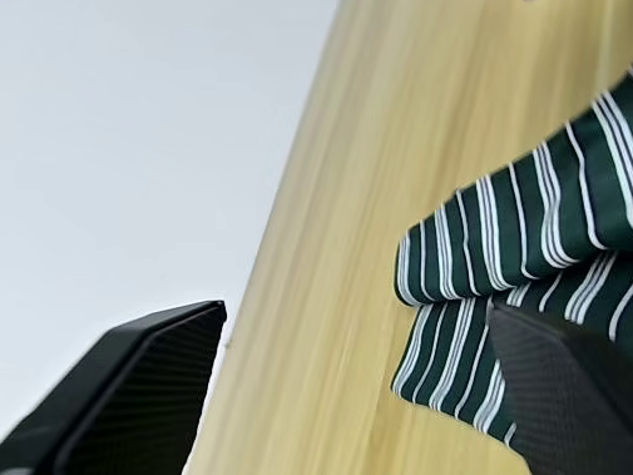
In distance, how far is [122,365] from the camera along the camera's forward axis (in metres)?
0.06

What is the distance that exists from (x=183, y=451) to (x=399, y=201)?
0.30 meters

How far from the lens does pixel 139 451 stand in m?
0.06

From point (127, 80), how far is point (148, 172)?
0.15 meters

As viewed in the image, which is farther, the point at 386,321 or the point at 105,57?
the point at 105,57

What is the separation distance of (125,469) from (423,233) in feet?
0.81

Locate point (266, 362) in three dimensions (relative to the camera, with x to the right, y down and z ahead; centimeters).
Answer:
(-6.8, 17.1, 50.7)

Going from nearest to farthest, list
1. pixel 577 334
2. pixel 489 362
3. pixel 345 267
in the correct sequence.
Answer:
pixel 577 334 → pixel 489 362 → pixel 345 267

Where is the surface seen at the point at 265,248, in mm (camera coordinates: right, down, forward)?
(-95, 22, 717)

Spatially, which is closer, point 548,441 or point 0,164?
point 548,441

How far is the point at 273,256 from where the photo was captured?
65.2 cm

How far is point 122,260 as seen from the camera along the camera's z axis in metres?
0.62

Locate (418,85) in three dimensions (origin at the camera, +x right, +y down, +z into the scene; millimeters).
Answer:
(108, -159, 410)

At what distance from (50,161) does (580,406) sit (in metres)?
0.70

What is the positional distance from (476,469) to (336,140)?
0.50 m

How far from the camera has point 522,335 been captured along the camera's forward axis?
75 millimetres

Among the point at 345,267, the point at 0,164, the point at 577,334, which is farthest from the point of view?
the point at 0,164

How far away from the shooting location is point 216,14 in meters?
0.74

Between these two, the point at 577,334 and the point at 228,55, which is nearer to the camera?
the point at 577,334

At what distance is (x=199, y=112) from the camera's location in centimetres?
70.5

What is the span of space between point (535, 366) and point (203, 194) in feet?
2.19

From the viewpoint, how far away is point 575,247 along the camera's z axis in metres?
0.16

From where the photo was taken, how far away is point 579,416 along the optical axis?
0.183 feet
